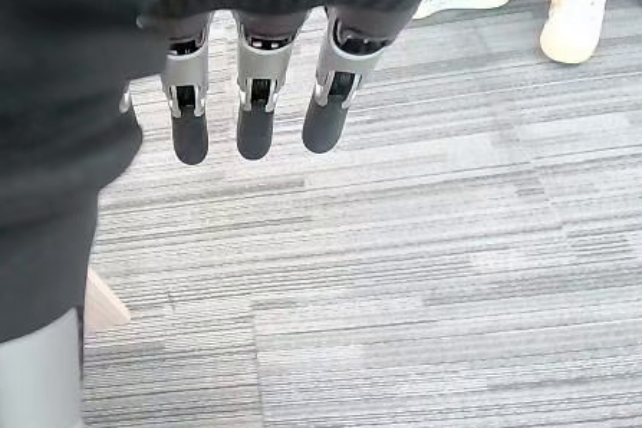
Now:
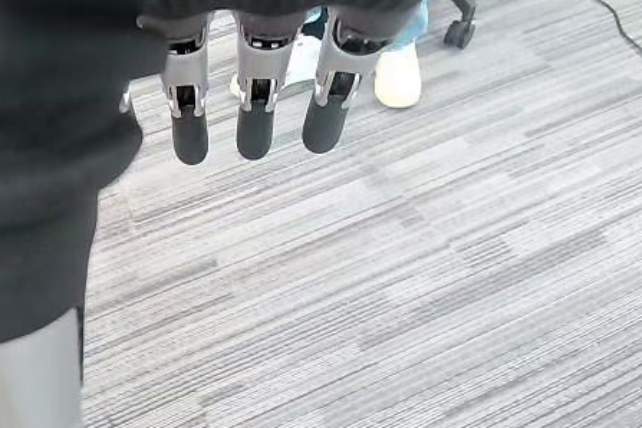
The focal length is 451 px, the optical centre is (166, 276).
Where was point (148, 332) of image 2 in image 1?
[218, 231]
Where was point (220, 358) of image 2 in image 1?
[281, 273]
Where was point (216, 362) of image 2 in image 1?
[276, 275]
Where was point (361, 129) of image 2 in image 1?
[508, 78]
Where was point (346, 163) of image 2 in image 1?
[478, 111]
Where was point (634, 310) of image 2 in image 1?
out of view
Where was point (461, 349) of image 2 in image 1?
[532, 333]
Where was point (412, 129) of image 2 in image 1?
[569, 96]
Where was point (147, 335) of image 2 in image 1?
[216, 233]
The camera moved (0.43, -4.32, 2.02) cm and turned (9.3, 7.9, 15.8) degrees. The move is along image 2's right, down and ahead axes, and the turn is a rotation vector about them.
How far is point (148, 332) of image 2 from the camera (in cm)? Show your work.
Match in image 1: (218, 231)
Lens distortion: small
Without the rotation = (218, 231) rotated by (-9.3, -7.9, -15.8) degrees = (152, 300)
Disparity in y = 300 − 332 = -32 px
Pixels from centre = 300 − 276 = 24 px
Depth = (focal length × move down − pixels from centre × move ahead) ÷ disparity = (451 × (-4.32) − 24 × 2.02) ÷ (-32) = (-1948.32 − 48.48) ÷ (-32) = -1996.8 ÷ (-32) = 62.4 cm
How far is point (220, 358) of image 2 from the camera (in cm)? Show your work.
Match in image 1: (281, 273)
Lens distortion: small
Without the rotation = (281, 273) rotated by (-9.3, -7.9, -15.8) degrees = (223, 323)
Disparity in y = 323 − 358 = -35 px
Pixels from centre = 323 − 276 = 47 px
Depth = (focal length × move down − pixels from centre × move ahead) ÷ disparity = (451 × (-4.32) − 47 × 2.02) ÷ (-35) = (-1948.32 − 94.94) ÷ (-35) = -2043.26 ÷ (-35) = 58.4 cm
